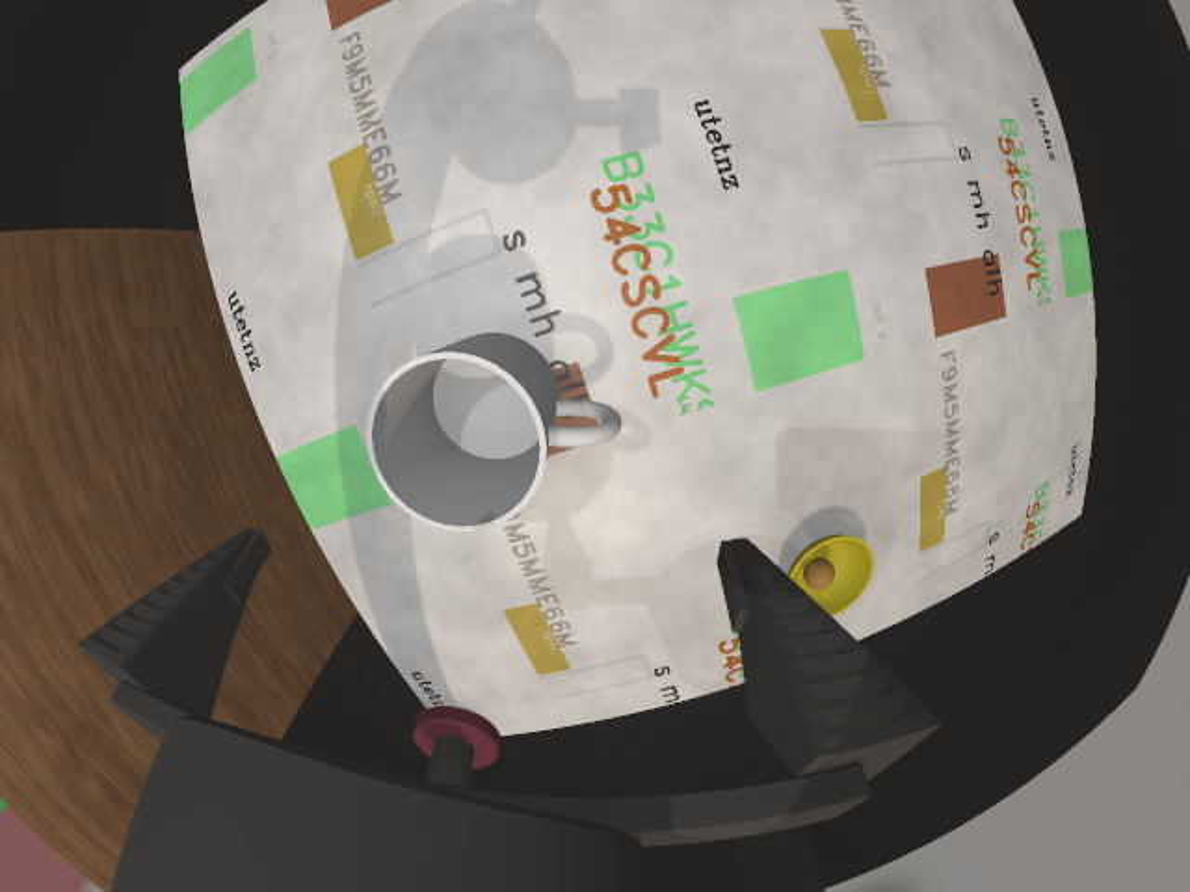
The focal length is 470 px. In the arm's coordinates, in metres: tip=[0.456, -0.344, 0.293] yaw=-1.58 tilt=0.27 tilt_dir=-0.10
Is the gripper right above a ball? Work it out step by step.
Ball: at (819, 573)
Where the gripper would land: (546, 376)
Error right in the image ≈ 0.199 m
Error up in the image ≈ -0.145 m
Image right, in the arm's axes = (cos(yaw), sin(yaw)) = (cos(-1.58), sin(-1.58)) = (-0.009, -1.000)
Image up, in the arm's axes = (-sin(yaw), cos(yaw)) = (1.000, -0.009)
Move = error right × image right + error up × image up = 0.199 × (-0.009, -1.000) + (-0.145) × (1.000, -0.009) = (-0.147, -0.198) m
Target = tip + move = (0.456, -0.344) + (-0.147, -0.198) = (0.309, -0.542) m
Length of the move = √((-0.147)² + (-0.198)²) = 0.247 m
Lined up (within 0.02 m)? 0.247 ≥ 0.02, so no
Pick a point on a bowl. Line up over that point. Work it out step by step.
Bowl: at (848, 571)
Where the gripper would land: (546, 376)
Error right in the image ≈ 0.240 m
Error up in the image ≈ -0.160 m
Image right, in the arm's axes = (cos(yaw), sin(yaw)) = (cos(-1.58), sin(-1.58)) = (-0.009, -1.000)
Image up, in the arm's axes = (-sin(yaw), cos(yaw)) = (1.000, -0.009)
Move = error right × image right + error up × image up = 0.240 × (-0.009, -1.000) + (-0.160) × (1.000, -0.009) = (-0.162, -0.239) m
Target = tip + move = (0.456, -0.344) + (-0.162, -0.239) = (0.294, -0.583) m
Length of the move = √((-0.162)² + (-0.239)²) = 0.289 m
Lined up before moving (within 0.02 m)? 0.289 ≥ 0.02, so no
